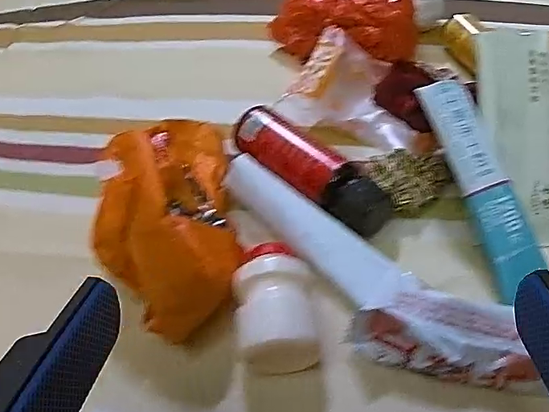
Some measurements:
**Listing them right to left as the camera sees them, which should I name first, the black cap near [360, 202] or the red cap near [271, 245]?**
the black cap

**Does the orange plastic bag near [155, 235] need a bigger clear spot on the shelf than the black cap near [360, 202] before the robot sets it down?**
yes

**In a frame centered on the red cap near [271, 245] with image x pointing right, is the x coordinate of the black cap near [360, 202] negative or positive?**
positive

